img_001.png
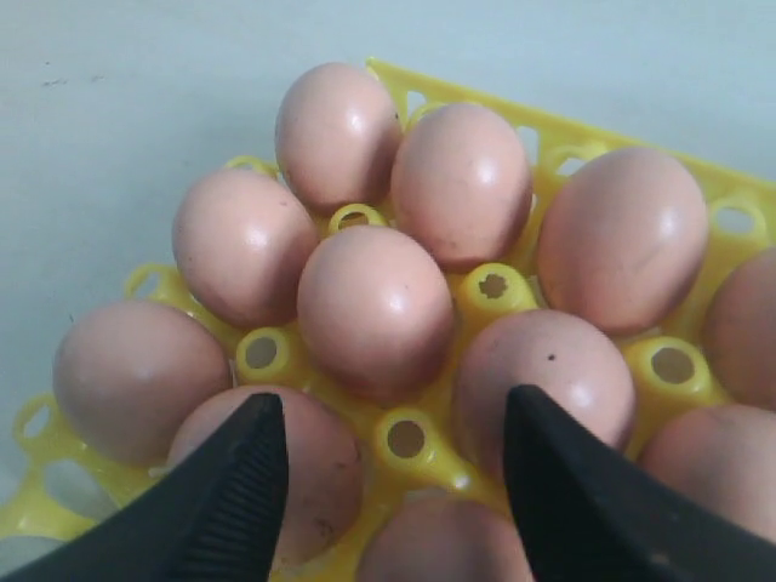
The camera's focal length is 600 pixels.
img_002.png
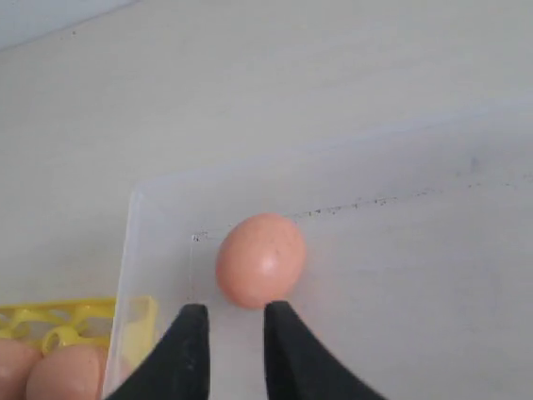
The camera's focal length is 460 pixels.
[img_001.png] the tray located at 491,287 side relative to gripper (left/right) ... right
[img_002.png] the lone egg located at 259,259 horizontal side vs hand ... right
